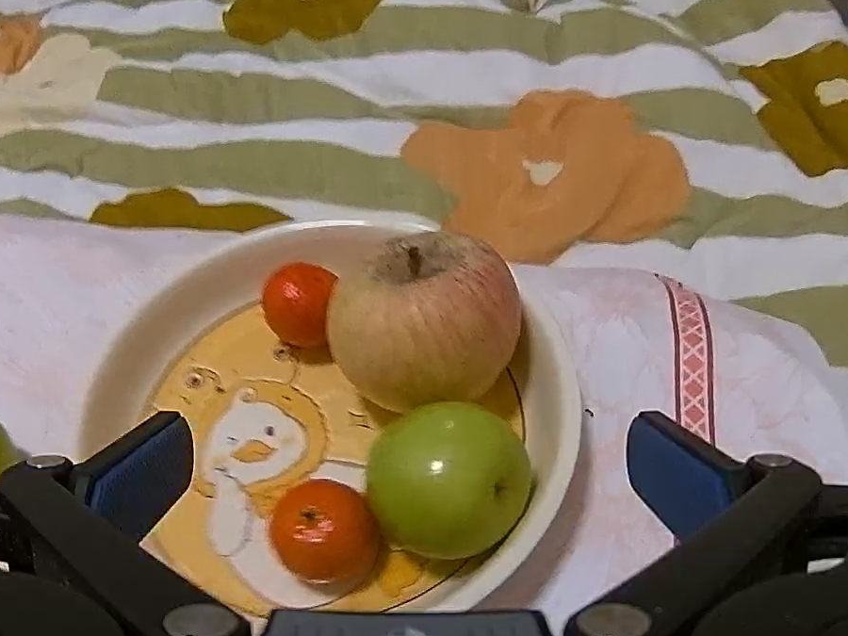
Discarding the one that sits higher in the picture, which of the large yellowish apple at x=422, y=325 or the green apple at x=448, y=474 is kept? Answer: the green apple
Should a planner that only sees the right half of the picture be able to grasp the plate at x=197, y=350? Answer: no
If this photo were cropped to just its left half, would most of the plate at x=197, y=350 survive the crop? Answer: yes
